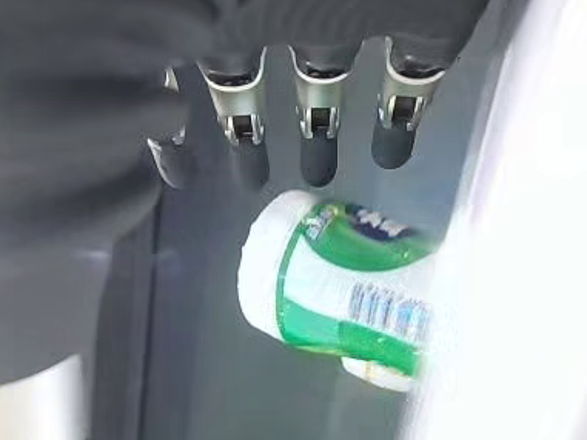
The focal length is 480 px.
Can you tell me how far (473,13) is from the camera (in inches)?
3.01

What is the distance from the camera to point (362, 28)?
75 mm

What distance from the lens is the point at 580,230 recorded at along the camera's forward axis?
0.091 m

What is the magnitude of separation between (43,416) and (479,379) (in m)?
0.078

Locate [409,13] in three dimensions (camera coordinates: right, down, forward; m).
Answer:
(0.017, -0.030, 0.074)

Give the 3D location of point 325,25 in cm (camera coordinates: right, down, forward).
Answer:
(0.5, -2.8, 7.3)

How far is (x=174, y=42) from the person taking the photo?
6.3 cm

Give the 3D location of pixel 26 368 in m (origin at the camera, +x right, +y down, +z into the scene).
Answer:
(-0.038, 0.021, 0.067)

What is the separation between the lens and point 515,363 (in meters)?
0.095

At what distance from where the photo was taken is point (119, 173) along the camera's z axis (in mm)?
64

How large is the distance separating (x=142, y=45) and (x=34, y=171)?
0.019 m

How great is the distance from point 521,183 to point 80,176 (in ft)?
0.266

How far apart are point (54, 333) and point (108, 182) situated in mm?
24

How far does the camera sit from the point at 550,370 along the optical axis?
3.71 inches

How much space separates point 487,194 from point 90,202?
0.087m

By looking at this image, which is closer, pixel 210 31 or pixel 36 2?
pixel 36 2

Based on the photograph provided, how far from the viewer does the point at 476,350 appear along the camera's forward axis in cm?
9.9

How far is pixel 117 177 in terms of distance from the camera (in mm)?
64

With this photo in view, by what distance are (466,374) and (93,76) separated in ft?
0.281
